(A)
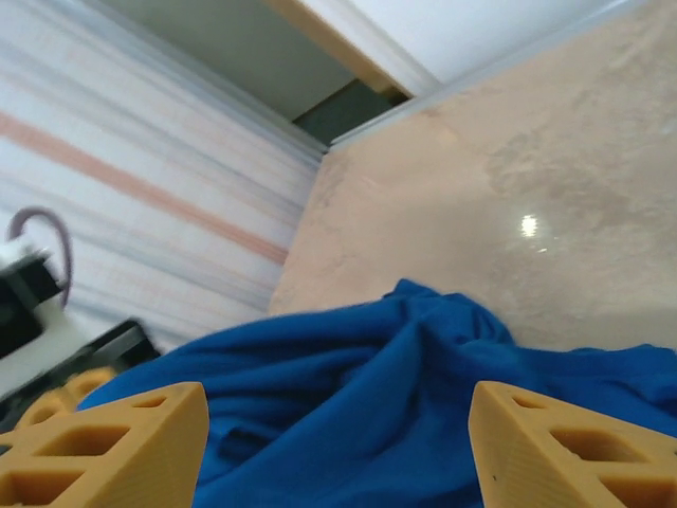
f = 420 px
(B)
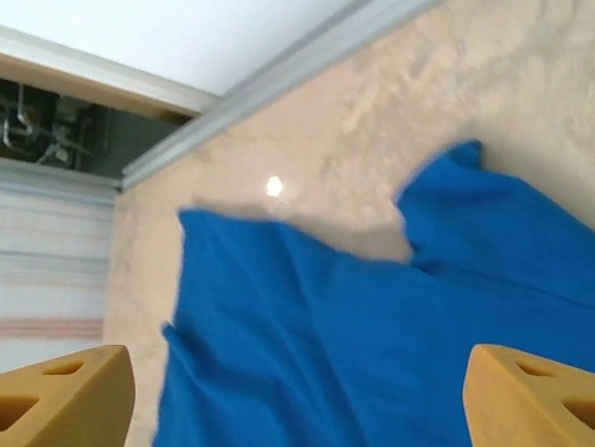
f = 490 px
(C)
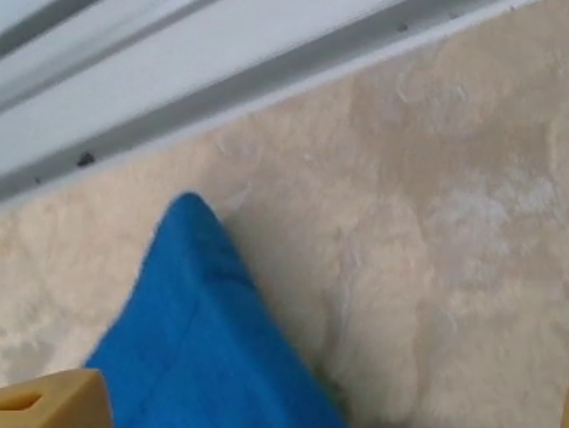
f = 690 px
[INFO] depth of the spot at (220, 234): 0.139 metres
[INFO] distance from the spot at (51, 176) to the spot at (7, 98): 0.040 metres
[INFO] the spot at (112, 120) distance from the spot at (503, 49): 0.104 metres
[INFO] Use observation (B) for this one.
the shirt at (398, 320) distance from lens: 0.330 metres
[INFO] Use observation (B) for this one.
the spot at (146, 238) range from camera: 0.722 metres
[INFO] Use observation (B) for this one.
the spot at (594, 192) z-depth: 0.252 metres
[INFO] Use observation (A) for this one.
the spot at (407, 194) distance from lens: 0.589 metres
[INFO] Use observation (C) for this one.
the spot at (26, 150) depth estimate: 0.198 metres
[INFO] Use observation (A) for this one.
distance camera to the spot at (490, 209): 0.450 metres
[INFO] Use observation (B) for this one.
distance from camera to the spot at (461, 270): 0.299 metres
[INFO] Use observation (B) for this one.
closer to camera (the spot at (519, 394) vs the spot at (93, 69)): the spot at (519, 394)
